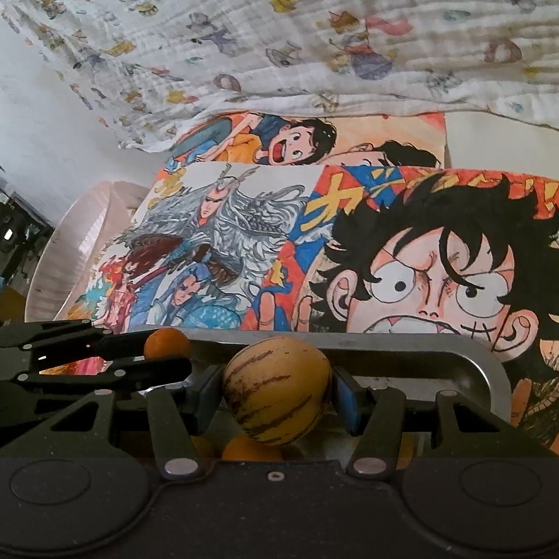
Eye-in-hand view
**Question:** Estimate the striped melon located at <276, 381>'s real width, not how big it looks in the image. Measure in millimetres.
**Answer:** 45 mm

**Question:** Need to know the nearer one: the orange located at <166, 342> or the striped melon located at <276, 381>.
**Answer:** the striped melon

